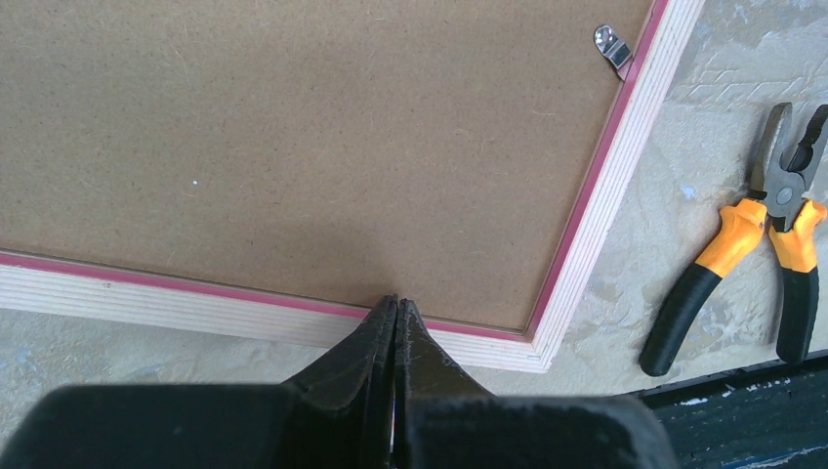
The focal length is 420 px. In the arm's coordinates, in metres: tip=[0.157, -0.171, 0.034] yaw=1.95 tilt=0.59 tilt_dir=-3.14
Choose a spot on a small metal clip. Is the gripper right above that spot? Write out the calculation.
Small metal clip: at (610, 44)
Going straight down, the gripper lands at: (390, 291)
Error right in the image ≈ 0.075 m
Error up in the image ≈ 0.089 m
Image right, in the arm's axes = (cos(yaw), sin(yaw)) = (cos(1.95), sin(1.95)) = (-0.370, 0.929)
Image up, in the arm's axes = (-sin(yaw), cos(yaw)) = (-0.929, -0.370)
Move = error right * image right + error up * image up = 0.075 * (-0.370, 0.929) + 0.089 * (-0.929, -0.370) = (-0.110, 0.037) m
Target = tip + move = (0.157, -0.171) + (-0.110, 0.037) = (0.047, -0.134) m
Length of the move = sqrt((-0.110)^2 + 0.037^2) = 0.116 m
Lined up (within 0.02 m)? 0.116 >= 0.02, so no
